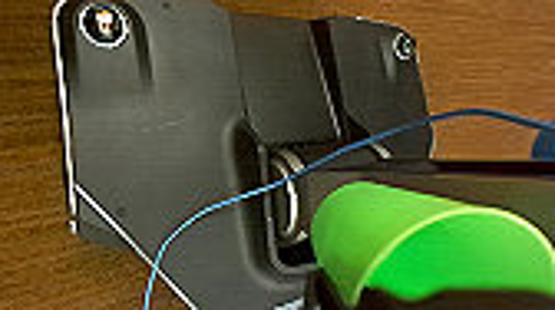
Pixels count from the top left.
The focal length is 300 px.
Depth-wise, the point at (318, 64) exceeds the point at (166, 21) by 155 millimetres.
The distance from the camera to the point at (199, 255) is 385 millimetres.
The range from the camera to the point at (97, 166) is 356 millimetres.
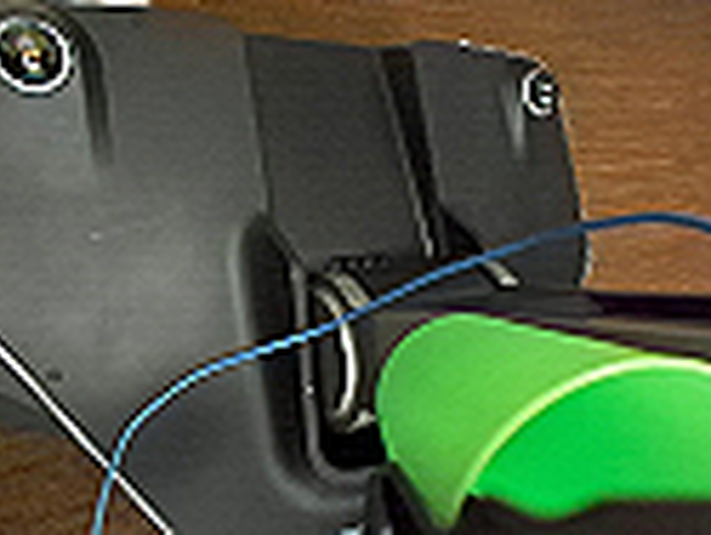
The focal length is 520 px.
Depth-wise, the point at (656, 304) exceeds the bright green cup at (588, 418) by 117 millimetres.
The distance from the camera to the point at (452, 247) is 554 millimetres.
The range from the camera to the point at (389, 247) is 543 millimetres.
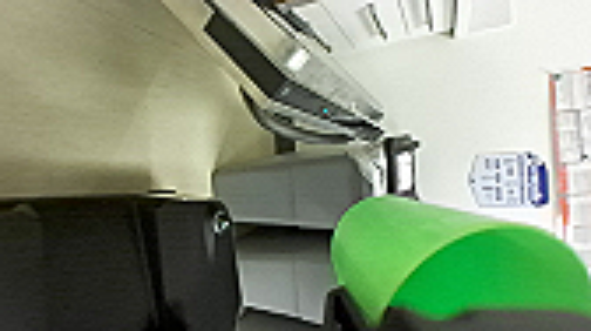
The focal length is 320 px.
The distance from the camera to the point at (501, 33) is 1247 millimetres.
The range from the camera to the green cup at (441, 258) is 193 millimetres.
